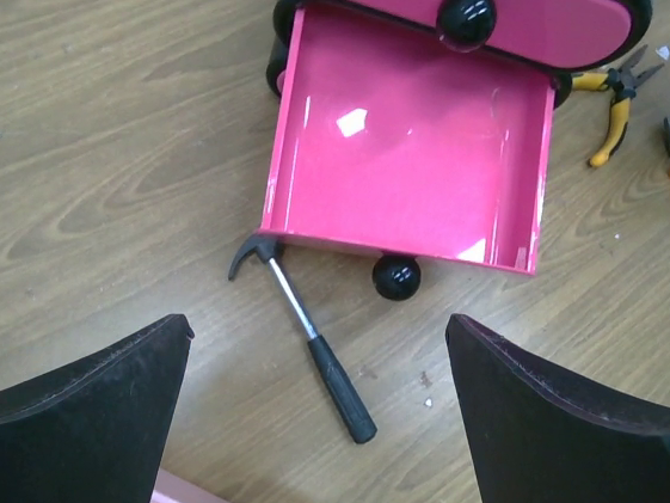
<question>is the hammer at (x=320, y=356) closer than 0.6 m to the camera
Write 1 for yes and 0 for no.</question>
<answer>1</answer>
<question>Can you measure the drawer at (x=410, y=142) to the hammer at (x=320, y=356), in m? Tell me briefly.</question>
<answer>approx 0.160 m</answer>
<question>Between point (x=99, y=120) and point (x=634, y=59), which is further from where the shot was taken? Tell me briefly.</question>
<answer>I think point (x=634, y=59).</answer>
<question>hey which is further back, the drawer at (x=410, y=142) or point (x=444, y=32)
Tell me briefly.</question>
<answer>The drawer at (x=410, y=142) is deeper.</answer>
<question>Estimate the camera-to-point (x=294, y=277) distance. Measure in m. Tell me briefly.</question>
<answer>Somewhere near 0.347 m.</answer>
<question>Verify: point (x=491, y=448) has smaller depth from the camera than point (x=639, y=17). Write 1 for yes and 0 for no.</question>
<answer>1</answer>
